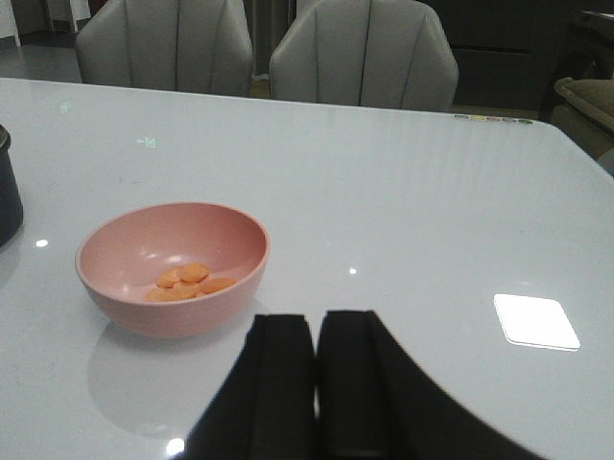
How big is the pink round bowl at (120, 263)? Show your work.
True span ~ 12.5 cm
Edges: (77, 269), (264, 269)
Span in pixels = 264 - 77 = 187 px
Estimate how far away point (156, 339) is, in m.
0.340
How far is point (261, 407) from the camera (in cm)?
8.3
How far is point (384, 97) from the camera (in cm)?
128.6
